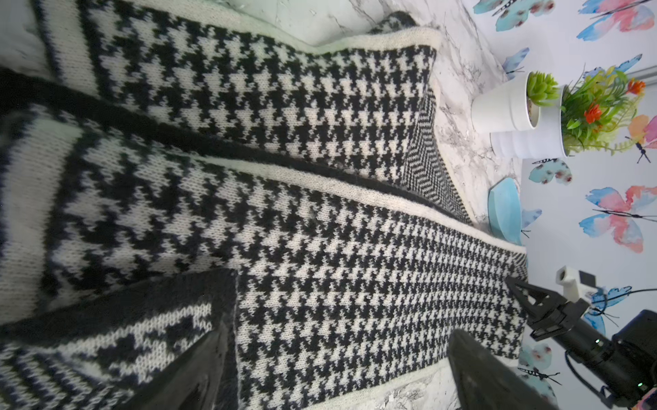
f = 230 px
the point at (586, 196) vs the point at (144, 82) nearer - The point at (144, 82)
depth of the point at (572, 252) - 601 mm
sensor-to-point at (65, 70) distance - 134 mm
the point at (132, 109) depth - 152 mm
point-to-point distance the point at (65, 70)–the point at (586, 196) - 929 mm
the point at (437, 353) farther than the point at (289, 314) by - 161 mm
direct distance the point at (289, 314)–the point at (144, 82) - 198 mm
